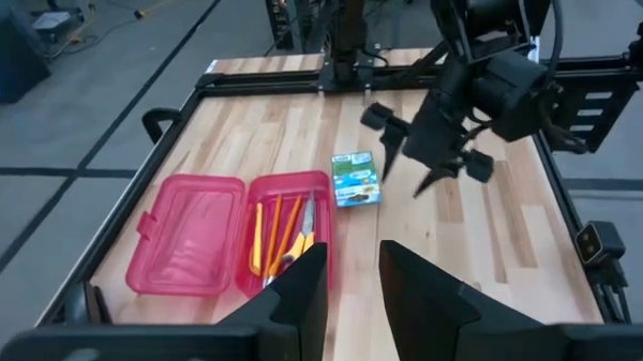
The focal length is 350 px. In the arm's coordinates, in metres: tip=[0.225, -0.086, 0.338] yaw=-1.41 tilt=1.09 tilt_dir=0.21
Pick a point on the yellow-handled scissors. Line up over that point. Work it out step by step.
Yellow-handled scissors: pixel (308, 234)
Where the gripper would land: below the picture
Gap right in the picture ~ -0.060 m
Gap up in the picture ~ 0.264 m
Picture right, in the arm's axes = (cos(yaw), sin(yaw)) = (cos(-1.41), sin(-1.41)) = (0.160, -0.987)
Picture up, in the arm's axes = (-sin(yaw), cos(yaw)) = (0.987, 0.160)
Move = gap right * picture right + gap up * picture up = -0.060 * (0.160, -0.987) + 0.264 * (0.987, 0.160) = (0.251, 0.101) m
New position = tip + move = (0.225, -0.086) + (0.251, 0.101) = (0.476, 0.015) m
Length of the move = sqrt(0.251**2 + 0.101**2) = 0.271 m
Already lined up (within 0.02 m)? 0.271 >= 0.02, so no
